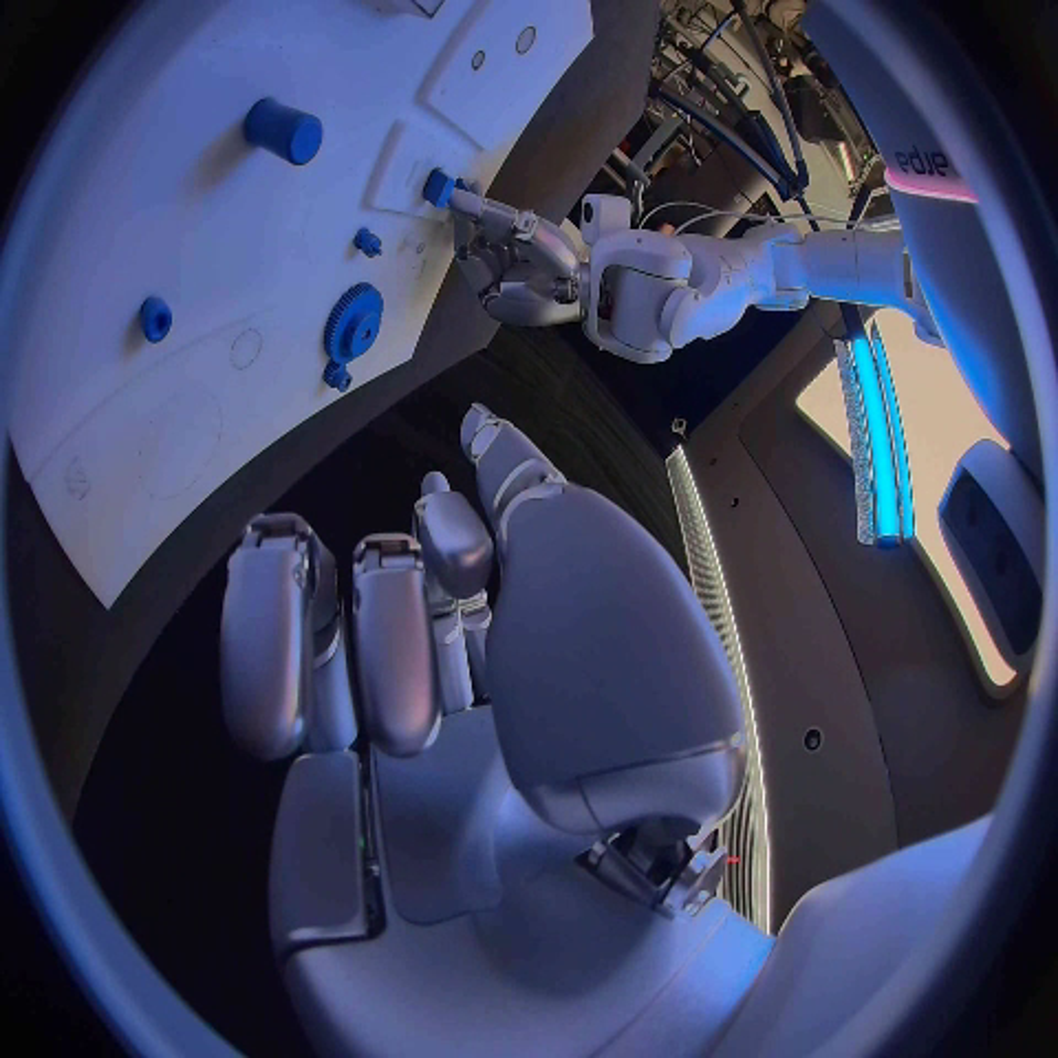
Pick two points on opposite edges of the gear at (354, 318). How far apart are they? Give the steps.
Actual size: about 5.7 cm
Opposite edges: (343, 364), (363, 283)
Size in the image = sqrt((363 - 343)^2 + (364 - 283)^2) = 83 px
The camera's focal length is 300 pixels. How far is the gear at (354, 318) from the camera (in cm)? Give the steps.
Distance from the camera = focal length * actual size / size in the image = 300 * 5.7 / 83 = 20.6 cm
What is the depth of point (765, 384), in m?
2.005
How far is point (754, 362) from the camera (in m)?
2.161
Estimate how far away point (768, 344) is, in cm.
202.1
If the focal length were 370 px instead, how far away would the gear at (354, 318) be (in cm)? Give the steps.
Distance from the camera = focal length * actual size / size in the image = 370 * 5.7 / 83 = 25.4 cm
